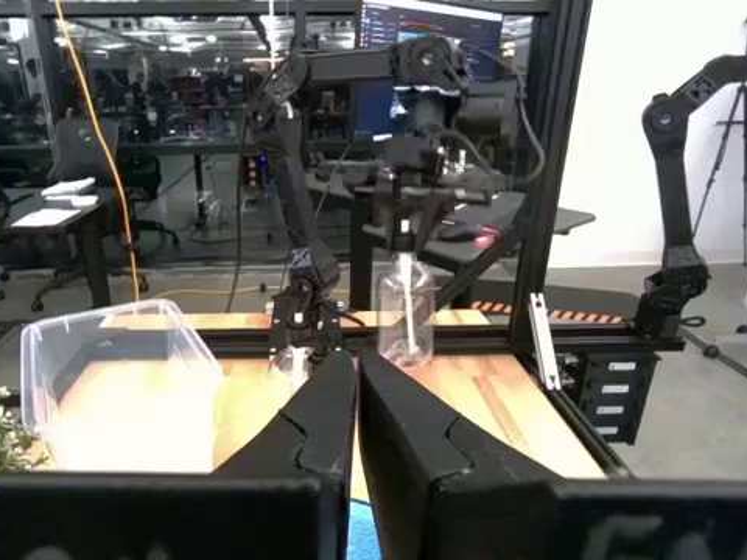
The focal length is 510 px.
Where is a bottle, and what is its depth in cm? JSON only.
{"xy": [406, 287], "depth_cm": 64.1}
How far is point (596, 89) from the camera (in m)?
3.206
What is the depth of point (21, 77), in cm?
328.9
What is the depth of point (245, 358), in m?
0.837
